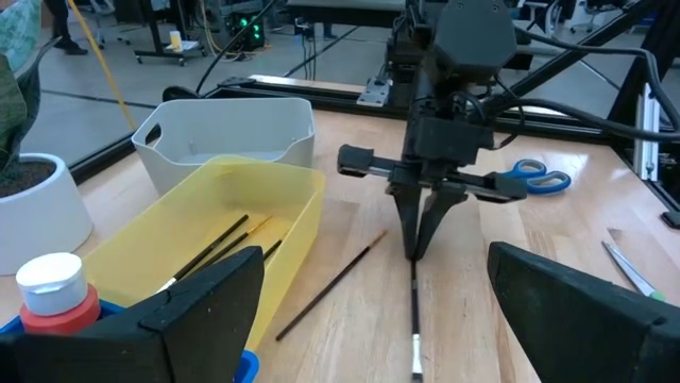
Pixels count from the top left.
**Question:** Am I right that the spot at (163, 42) is closer to the camera than the spot at (477, 213), or not?
1. Yes
2. No
**Answer:** 2

**Question:** What distance is the spot at (386, 168) from the camera at?
1. 34 cm
2. 19 cm
**Answer:** 1

**Question:** What is the direct line distance between the spot at (166, 309) and the spot at (120, 62)?
1. 172 cm
2. 293 cm
3. 499 cm
4. 850 cm
**Answer:** 3

